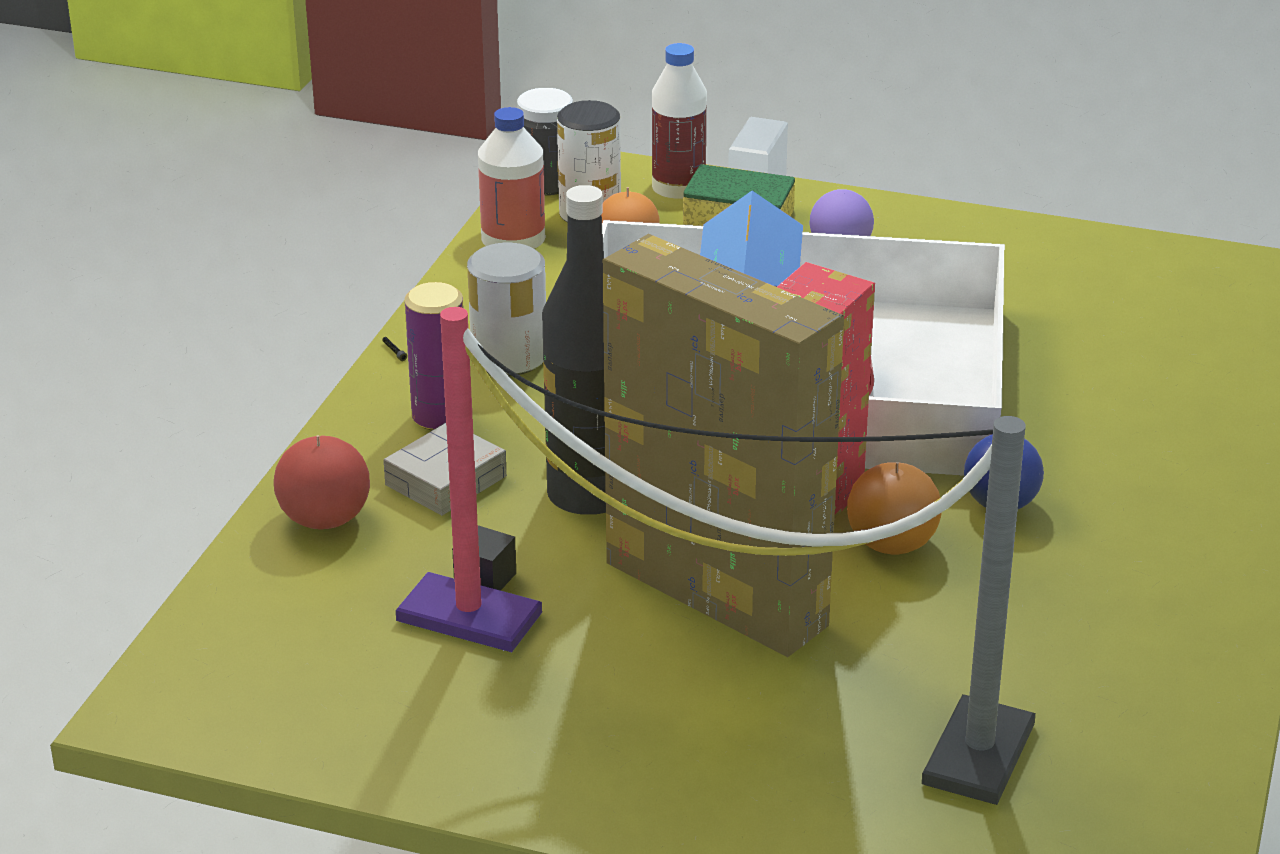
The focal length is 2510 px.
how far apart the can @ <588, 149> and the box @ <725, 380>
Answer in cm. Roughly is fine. about 70 cm
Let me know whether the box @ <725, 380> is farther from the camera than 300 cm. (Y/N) N
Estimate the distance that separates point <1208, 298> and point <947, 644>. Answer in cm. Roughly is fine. about 65 cm
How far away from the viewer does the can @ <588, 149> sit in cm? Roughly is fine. about 261 cm
